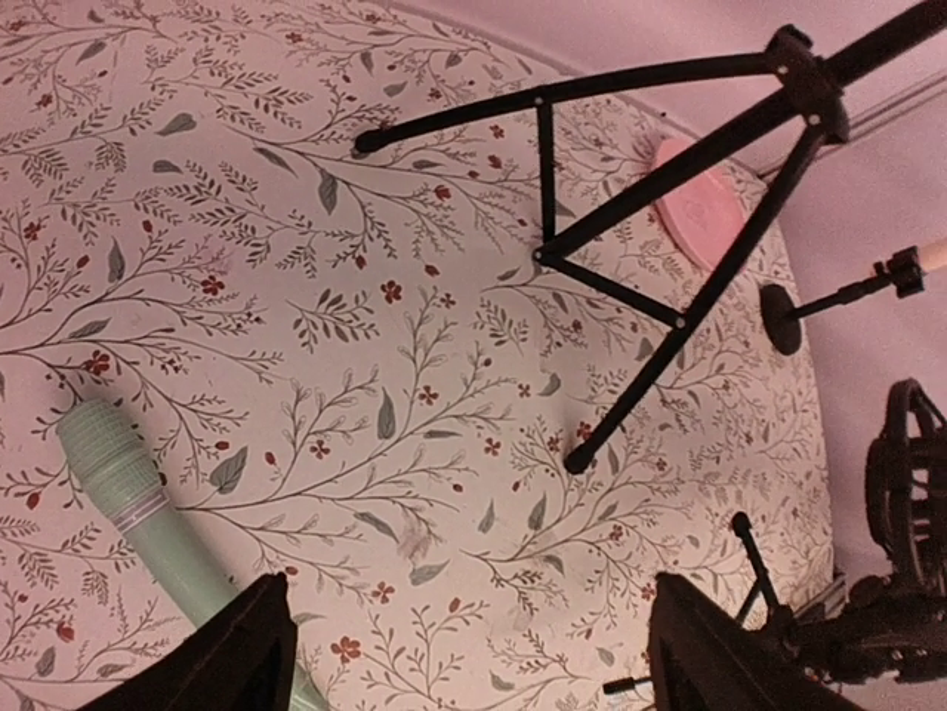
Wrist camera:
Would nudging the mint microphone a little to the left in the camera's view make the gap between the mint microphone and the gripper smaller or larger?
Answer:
larger
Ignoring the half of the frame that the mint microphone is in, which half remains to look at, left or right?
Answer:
right
